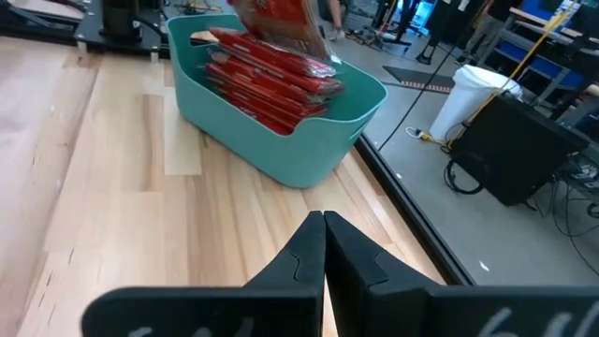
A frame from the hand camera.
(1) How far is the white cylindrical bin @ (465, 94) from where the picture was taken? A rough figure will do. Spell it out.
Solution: Two hundred eighteen centimetres
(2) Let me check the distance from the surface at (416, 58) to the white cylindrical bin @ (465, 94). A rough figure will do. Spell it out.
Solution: Two hundred twenty-one centimetres
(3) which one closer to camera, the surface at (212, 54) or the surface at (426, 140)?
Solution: The surface at (212, 54)
